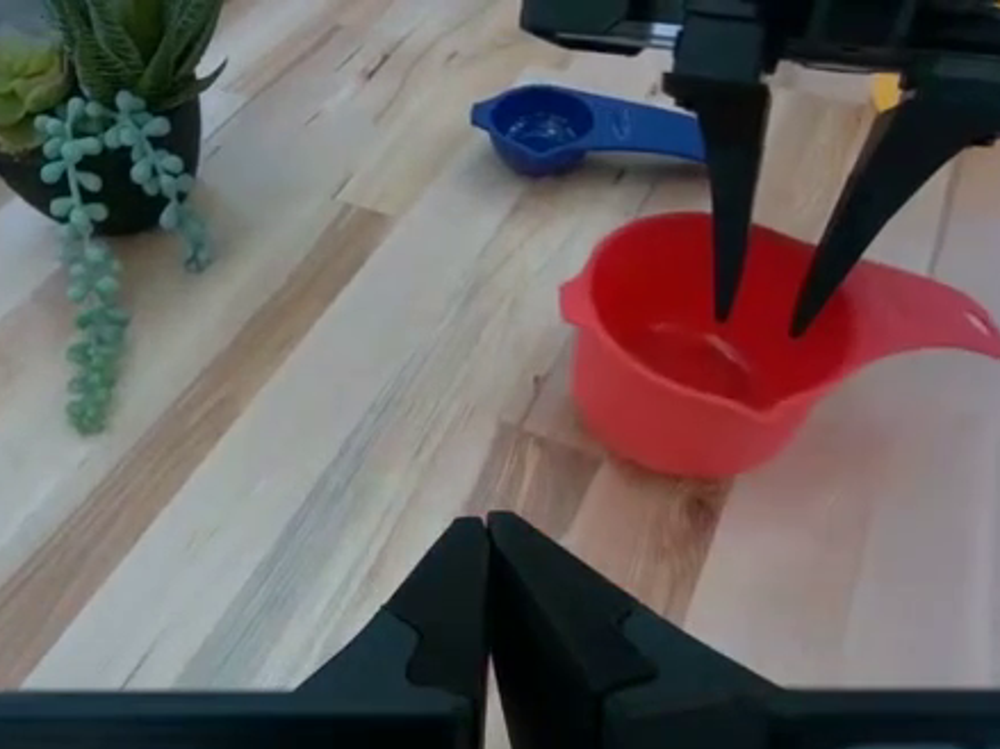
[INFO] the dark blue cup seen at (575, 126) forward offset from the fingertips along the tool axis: 29 centimetres
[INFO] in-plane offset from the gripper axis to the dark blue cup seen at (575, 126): right by 7 centimetres; up by 7 centimetres
